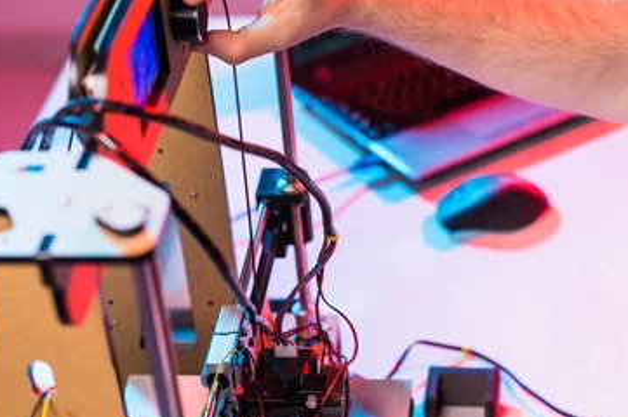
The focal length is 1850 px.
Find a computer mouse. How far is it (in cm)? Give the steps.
Location: (491, 205)
Endpoints: (437, 211), (547, 198)
Size in the image = √((547 − 437)² + (211 − 198)²) = 111 px
Real size ≈ 10.0 cm
Depth = focal length × real size ÷ size in the image = 1850 × 10.0 ÷ 111 = 166.7 cm
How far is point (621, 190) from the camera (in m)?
1.71
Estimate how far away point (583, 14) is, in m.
1.46
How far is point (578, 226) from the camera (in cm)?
167.6
